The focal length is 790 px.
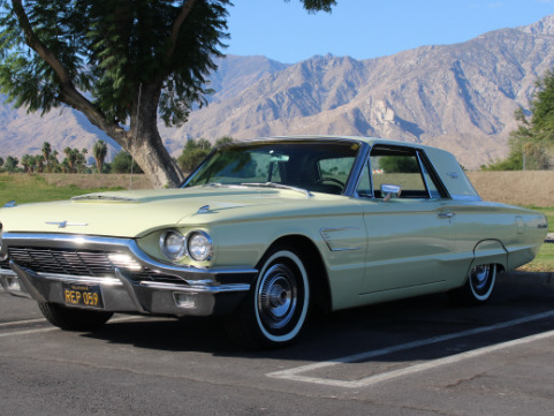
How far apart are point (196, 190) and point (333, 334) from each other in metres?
1.63

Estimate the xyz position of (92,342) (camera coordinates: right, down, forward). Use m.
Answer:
(-1.38, 1.01, 5.83)

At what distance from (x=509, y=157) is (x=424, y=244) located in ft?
187

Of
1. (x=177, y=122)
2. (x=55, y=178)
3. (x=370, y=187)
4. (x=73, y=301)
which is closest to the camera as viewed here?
(x=73, y=301)

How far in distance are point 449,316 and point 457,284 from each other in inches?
12.3

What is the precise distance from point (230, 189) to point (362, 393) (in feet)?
8.52

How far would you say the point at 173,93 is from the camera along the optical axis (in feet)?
76.7

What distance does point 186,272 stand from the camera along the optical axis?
16.2ft

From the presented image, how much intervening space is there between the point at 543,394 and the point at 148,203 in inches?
113

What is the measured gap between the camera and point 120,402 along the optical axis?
414 cm

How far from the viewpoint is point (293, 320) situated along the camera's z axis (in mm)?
5652

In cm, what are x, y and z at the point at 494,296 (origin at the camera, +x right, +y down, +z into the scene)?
(244, 99, 886)

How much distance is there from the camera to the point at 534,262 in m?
10.9

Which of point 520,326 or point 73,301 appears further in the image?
point 520,326

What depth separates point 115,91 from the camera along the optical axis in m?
20.6

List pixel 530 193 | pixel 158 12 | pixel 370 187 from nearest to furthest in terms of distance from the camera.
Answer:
pixel 370 187, pixel 158 12, pixel 530 193

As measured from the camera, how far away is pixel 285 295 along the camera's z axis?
5.62 m

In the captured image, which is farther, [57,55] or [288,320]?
[57,55]

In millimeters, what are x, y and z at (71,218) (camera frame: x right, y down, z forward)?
(-1429, 72, 5445)

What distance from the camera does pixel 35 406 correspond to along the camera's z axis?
13.3ft

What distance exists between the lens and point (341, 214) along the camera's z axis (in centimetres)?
597

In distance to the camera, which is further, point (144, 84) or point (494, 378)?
point (144, 84)

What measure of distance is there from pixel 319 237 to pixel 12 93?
57.5 ft
